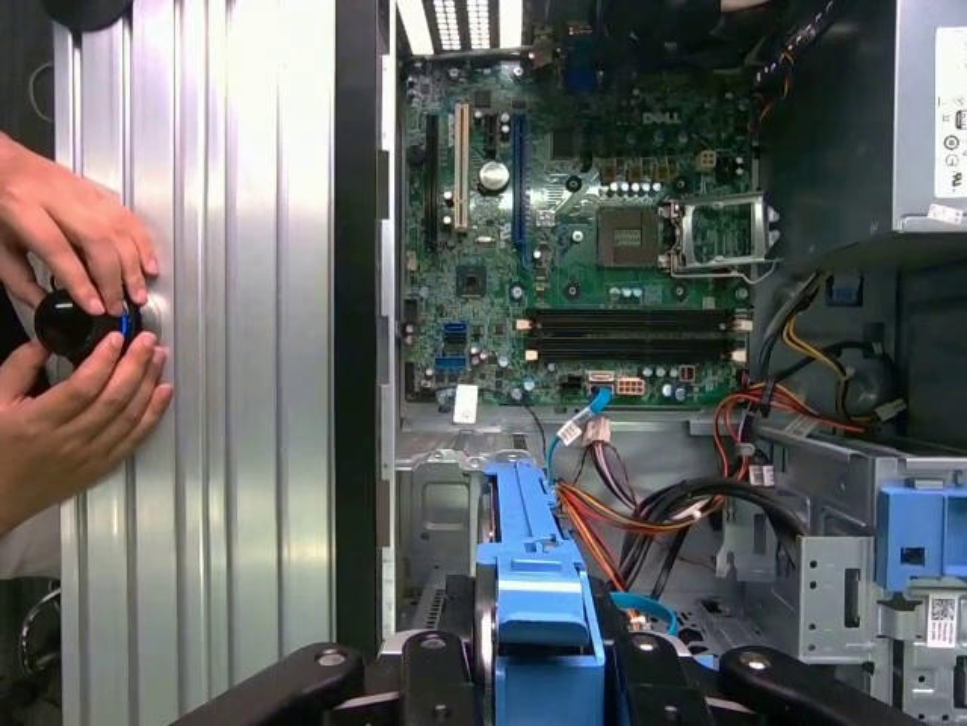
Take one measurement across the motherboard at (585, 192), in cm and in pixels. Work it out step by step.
True span ≈ 22.7 cm
Opposite edges: (579, 401), (589, 79)
Apparent span = √((589 - 579)² + (401 - 79)²) = 322 px
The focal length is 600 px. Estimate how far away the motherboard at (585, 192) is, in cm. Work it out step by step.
Depth = focal length × true span / apparent span = 600 × 22.7 / 322 = 42.3 cm
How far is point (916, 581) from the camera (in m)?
0.274
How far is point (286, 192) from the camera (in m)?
0.448
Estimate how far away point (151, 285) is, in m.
0.454
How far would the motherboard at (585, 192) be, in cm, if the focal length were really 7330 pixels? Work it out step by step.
Depth = focal length × true span / apparent span = 7330 × 22.7 / 322 = 516.7 cm
